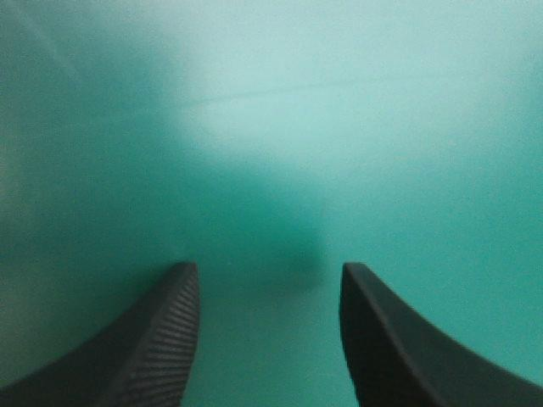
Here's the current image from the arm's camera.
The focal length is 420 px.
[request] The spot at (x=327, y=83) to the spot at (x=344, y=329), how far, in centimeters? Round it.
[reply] ~7 cm.
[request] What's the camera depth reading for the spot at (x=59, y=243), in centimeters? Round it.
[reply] ~11 cm.
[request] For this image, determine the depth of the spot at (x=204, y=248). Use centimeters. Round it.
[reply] ~12 cm.
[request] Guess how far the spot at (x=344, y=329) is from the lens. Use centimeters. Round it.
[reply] ~11 cm.
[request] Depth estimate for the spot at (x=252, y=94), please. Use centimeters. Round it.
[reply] ~11 cm.
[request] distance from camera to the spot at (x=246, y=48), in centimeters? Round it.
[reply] ~11 cm.
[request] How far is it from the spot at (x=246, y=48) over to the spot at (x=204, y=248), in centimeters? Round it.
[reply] ~6 cm.
